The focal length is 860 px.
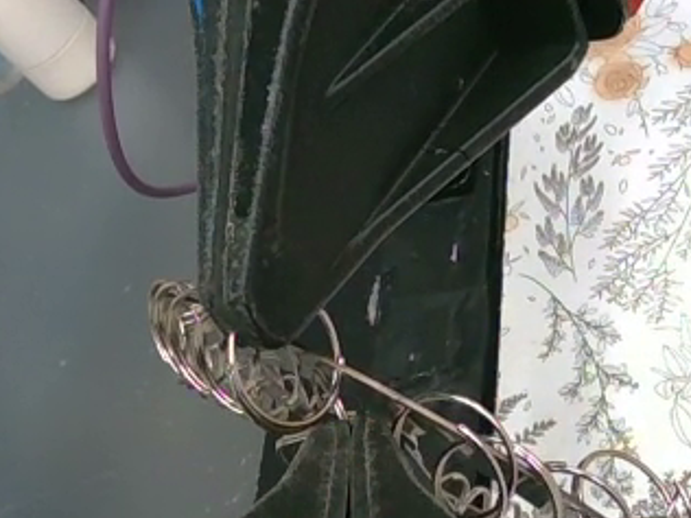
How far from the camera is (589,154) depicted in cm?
45.8

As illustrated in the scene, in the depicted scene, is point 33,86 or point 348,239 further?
point 33,86

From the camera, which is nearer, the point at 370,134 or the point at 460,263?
the point at 370,134

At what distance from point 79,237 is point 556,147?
35.0 cm

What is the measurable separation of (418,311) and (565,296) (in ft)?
0.26

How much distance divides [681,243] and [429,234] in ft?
0.45

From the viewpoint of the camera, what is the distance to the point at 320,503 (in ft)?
0.32

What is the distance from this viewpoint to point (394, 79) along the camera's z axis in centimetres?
14.0

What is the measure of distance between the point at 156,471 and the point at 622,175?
29.9 centimetres

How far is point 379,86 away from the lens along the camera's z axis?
13.7 centimetres

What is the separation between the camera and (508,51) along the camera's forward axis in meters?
0.16

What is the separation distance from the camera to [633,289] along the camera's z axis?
1.324 feet

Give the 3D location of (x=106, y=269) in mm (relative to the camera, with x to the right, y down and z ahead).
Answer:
(-165, 8, 597)

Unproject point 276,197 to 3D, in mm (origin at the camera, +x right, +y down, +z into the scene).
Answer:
(-10, -9, 124)

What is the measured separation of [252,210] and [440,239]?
0.36 m

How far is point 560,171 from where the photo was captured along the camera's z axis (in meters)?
0.46

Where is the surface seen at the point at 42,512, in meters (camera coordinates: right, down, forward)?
(-0.179, 0.150, 0.501)

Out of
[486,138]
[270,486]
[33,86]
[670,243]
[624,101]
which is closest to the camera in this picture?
[486,138]

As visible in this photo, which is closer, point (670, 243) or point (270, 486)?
point (670, 243)

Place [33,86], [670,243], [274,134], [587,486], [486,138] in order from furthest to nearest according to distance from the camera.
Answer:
[33,86]
[670,243]
[587,486]
[486,138]
[274,134]

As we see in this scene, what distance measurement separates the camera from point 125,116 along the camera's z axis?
691 millimetres

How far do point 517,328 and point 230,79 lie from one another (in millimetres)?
316

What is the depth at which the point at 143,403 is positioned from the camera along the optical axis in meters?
0.51
